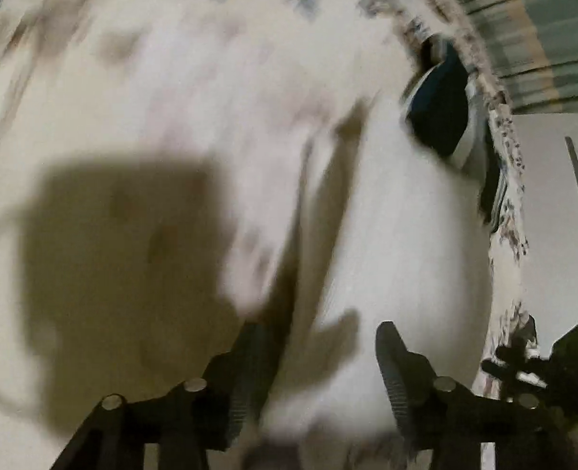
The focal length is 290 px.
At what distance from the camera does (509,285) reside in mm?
658

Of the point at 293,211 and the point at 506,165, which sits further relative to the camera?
the point at 506,165

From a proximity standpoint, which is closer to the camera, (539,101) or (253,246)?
(253,246)

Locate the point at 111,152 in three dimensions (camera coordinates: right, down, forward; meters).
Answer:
(-0.094, -0.044, 0.129)

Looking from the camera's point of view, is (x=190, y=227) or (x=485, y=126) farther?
(x=485, y=126)

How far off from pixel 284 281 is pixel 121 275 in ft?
0.322

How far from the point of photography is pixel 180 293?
0.473 feet

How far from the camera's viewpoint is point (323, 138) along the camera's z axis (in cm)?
22.1

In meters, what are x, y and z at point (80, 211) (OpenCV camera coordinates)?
(-0.105, -0.014, 0.119)

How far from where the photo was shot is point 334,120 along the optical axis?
0.767 ft

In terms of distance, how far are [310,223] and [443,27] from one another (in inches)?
27.64

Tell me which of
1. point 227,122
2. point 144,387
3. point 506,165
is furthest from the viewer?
point 506,165

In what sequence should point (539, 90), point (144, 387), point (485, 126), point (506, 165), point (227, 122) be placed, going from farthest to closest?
point (539, 90), point (506, 165), point (485, 126), point (227, 122), point (144, 387)

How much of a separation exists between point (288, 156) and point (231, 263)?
8.4 centimetres

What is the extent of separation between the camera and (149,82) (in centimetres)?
14.4

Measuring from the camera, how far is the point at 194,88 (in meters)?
0.162

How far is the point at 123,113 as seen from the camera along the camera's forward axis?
5.31 inches

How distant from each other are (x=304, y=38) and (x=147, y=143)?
17.5 centimetres

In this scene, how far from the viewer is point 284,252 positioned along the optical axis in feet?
0.609

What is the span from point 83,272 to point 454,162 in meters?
0.395

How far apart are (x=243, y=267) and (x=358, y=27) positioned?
310 mm

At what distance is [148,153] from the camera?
0.142 metres

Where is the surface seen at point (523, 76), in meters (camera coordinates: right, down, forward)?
(1.244, -0.921, 1.050)
